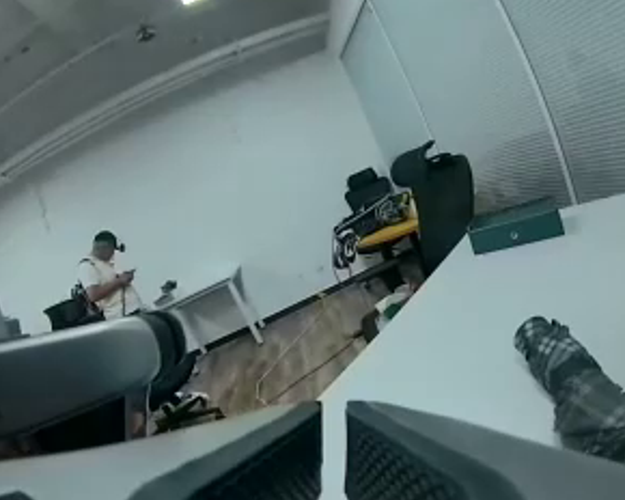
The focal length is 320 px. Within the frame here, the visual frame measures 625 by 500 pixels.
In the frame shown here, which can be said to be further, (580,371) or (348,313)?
(348,313)

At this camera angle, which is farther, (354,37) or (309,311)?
(309,311)

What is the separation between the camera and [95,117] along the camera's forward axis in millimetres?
2639

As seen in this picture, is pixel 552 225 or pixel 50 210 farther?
pixel 50 210

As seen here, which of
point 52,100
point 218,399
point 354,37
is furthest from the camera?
point 52,100

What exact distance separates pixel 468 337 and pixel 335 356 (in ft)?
5.912

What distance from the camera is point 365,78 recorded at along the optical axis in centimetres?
272.4

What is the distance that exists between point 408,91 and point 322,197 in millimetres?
1463

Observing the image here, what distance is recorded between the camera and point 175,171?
10.436 ft

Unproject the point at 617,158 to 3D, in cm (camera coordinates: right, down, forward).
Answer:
(115.2, -33.8, 91.0)

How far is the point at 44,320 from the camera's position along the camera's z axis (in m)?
3.125

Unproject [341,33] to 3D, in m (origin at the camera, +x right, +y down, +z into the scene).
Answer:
(0.244, -2.011, 2.659)

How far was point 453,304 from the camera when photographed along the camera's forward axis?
63.1 centimetres

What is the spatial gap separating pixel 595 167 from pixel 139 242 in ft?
12.032

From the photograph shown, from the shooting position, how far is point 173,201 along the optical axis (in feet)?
10.509

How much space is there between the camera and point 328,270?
3466mm

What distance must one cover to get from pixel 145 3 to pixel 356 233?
2979mm

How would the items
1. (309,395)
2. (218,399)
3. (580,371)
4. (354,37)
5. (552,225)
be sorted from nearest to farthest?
(580,371), (552,225), (309,395), (218,399), (354,37)

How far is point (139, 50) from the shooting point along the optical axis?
2814mm

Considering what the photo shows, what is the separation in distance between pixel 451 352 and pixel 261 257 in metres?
2.968

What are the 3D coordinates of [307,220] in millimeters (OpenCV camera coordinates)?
(-58, -300, 3366)

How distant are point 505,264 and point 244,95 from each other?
3207 mm

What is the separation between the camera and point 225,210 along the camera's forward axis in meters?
3.266
